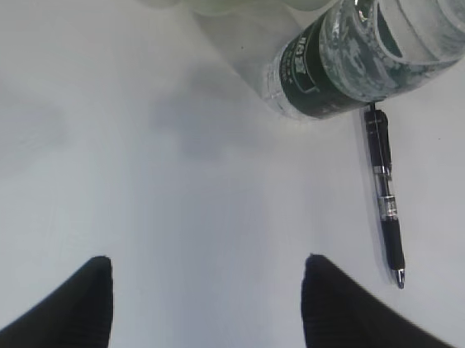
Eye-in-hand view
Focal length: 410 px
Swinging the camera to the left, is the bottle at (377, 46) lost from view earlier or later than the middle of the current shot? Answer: Earlier
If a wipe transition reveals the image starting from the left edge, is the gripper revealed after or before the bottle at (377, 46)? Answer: Before
